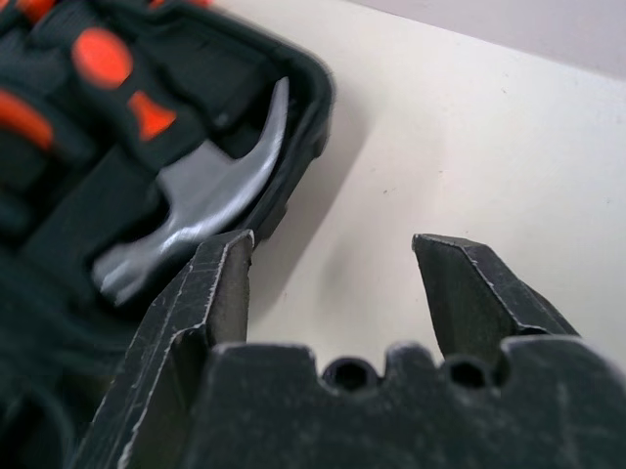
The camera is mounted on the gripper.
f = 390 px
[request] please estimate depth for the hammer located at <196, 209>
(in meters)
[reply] About 0.14 m.
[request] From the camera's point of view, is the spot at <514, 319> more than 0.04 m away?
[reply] Yes.
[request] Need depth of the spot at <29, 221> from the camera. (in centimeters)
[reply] About 15 cm.
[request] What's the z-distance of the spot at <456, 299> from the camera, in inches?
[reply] About 3 in.
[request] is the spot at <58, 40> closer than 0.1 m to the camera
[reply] No.
